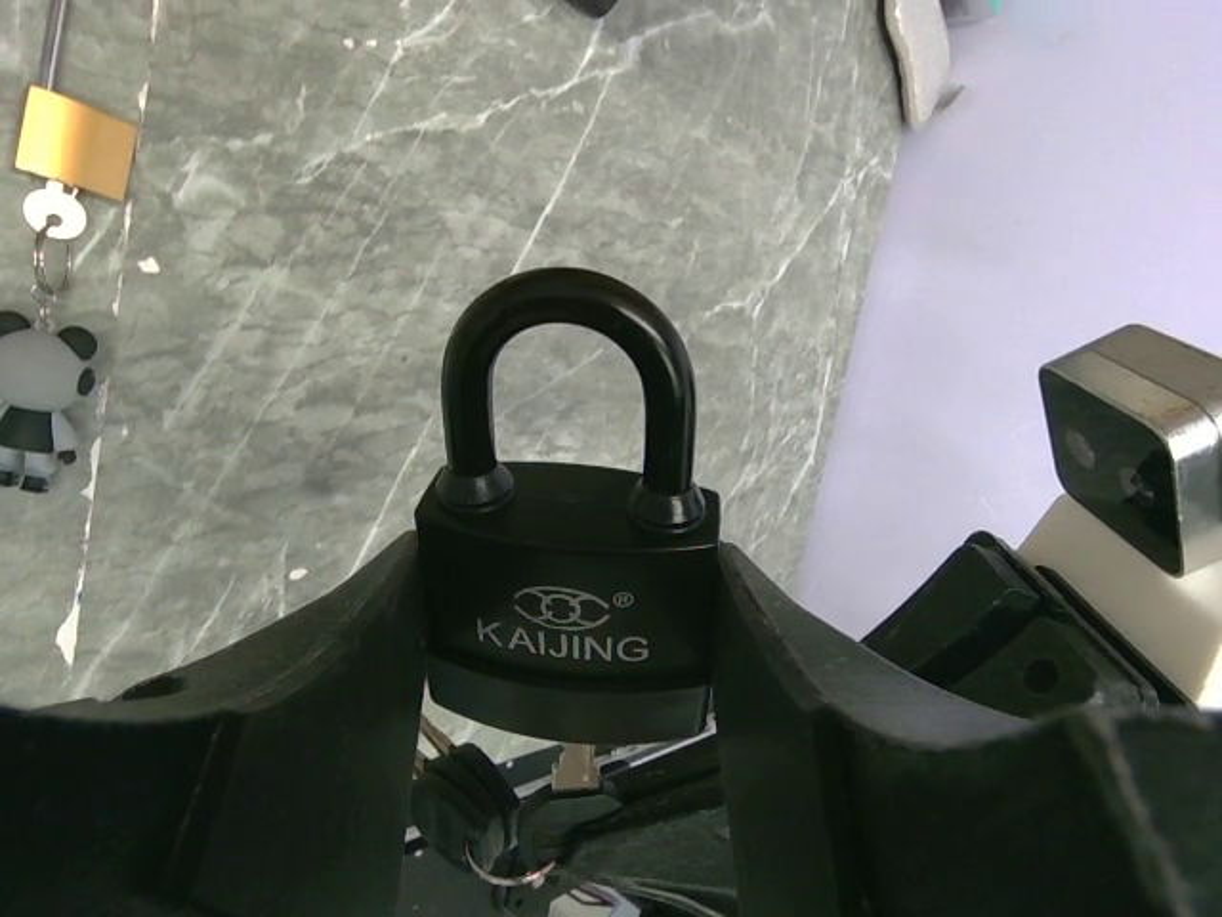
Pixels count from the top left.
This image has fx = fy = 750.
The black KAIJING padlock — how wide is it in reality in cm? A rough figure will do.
5

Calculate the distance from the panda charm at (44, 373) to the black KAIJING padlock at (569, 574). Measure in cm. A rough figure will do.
21

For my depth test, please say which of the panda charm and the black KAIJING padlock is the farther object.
panda charm

